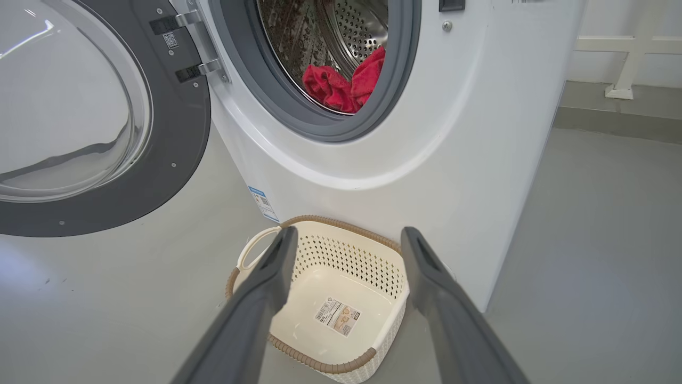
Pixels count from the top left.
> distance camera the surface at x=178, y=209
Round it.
0.93 m
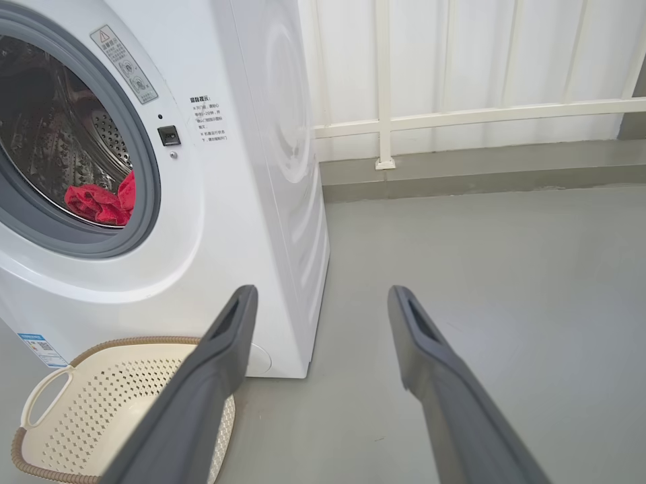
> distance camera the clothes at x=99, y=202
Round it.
0.53 m
